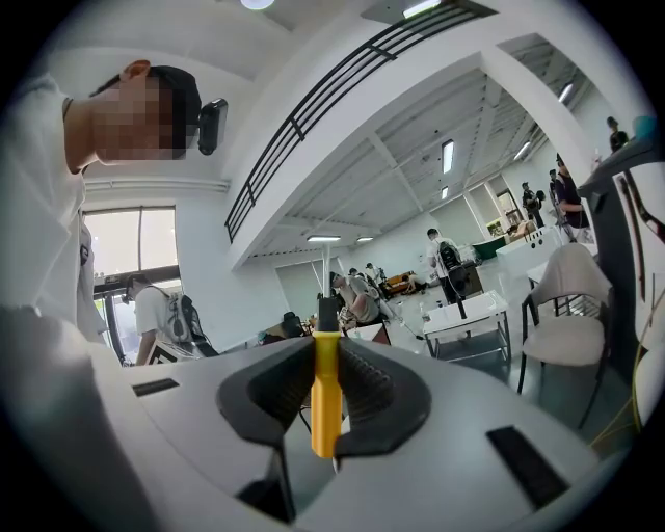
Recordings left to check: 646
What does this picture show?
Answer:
A dark gripper holds a yellow-handled tool in a large white room where several people are standing or working.
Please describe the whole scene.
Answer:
This is a wide fisheye view of a bright indoor space with white walls, ceiling lights and a raised level with a black railing. A dark gripper with a yellow-handled tool is in the foreground, and a person with a blurred face and a dark cap is at the upper left. More people, tables and a pale chair can be seen further back.
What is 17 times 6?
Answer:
102
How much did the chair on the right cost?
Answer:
Can't tell from the photo.
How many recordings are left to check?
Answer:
646 recordings
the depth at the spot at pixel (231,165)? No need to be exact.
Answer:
9 feet.
